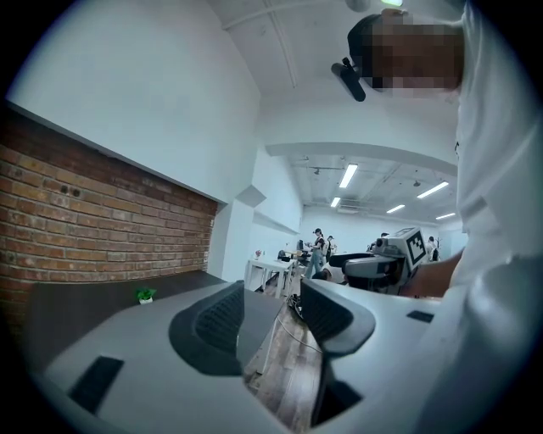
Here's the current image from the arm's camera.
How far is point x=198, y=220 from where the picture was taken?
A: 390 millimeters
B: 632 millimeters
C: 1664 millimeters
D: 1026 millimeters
D: 1026 millimeters

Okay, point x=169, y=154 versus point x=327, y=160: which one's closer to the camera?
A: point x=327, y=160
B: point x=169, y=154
B: point x=169, y=154

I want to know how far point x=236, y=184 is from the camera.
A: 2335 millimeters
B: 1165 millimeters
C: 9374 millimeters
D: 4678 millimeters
B: 1165 millimeters

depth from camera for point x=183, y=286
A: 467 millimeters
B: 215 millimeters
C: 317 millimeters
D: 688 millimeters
D: 688 millimeters

